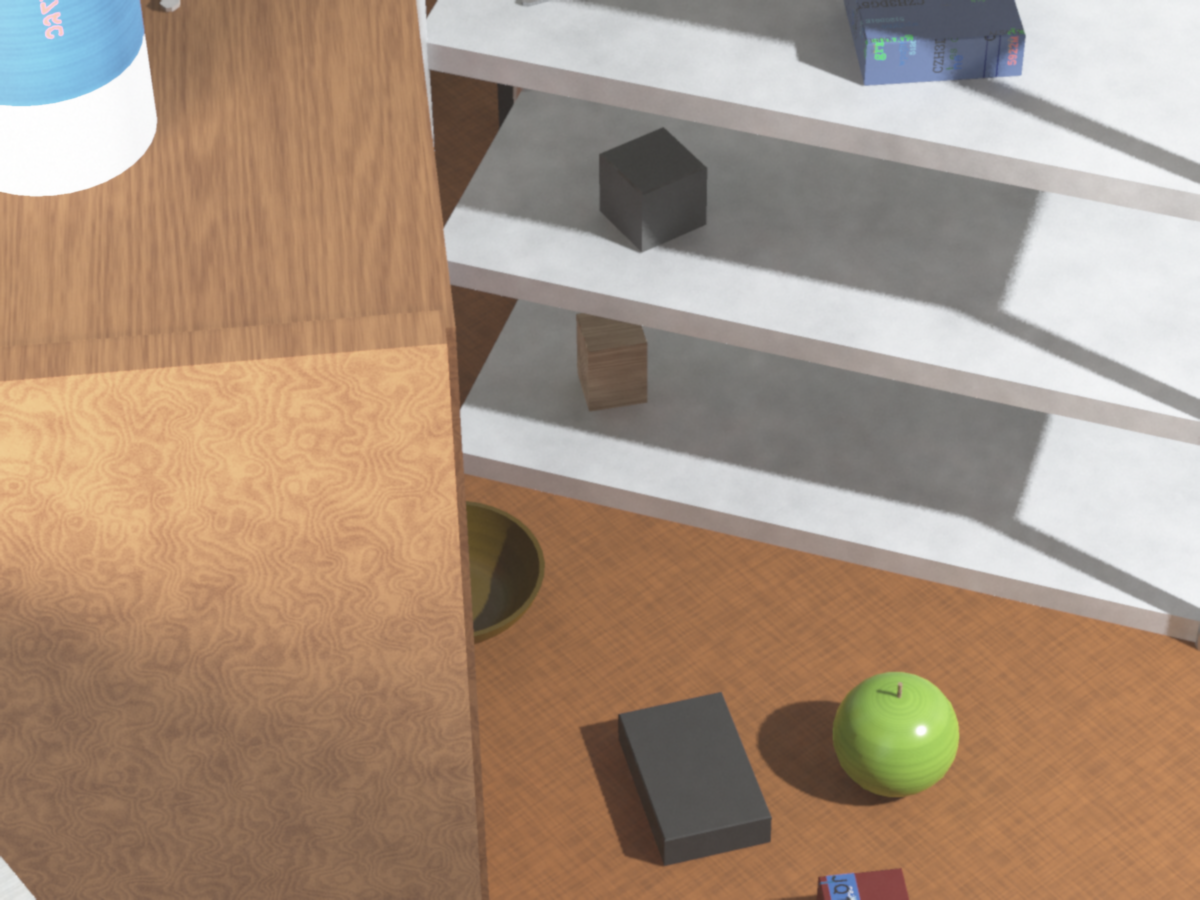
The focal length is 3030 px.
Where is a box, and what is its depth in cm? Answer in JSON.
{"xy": [694, 778], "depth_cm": 162.1}
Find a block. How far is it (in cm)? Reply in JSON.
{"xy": [611, 362], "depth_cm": 180.5}
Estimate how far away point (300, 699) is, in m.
1.141
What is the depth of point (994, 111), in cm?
154.9
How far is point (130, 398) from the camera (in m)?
1.024
